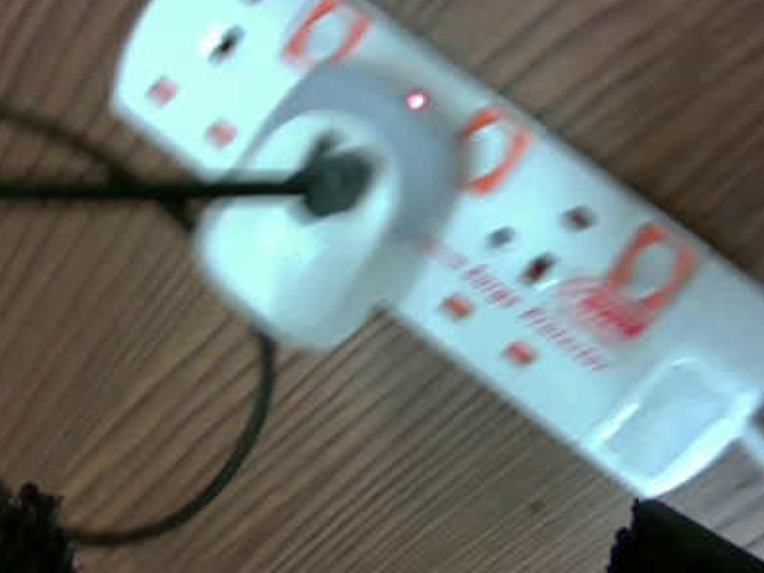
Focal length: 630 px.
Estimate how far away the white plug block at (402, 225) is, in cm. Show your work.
Actual span ≈ 20.7 cm
Opposite edges: (134, 35), (721, 451)
Span in the image = √((721 - 134)² + (451 - 35)²) = 719 px
Distance = focal length × actual span / span in the image = 630 × 20.7 / 719 = 18.1 cm
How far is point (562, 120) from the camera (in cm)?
18.5
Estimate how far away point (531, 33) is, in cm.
18.2
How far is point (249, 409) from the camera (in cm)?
23.4
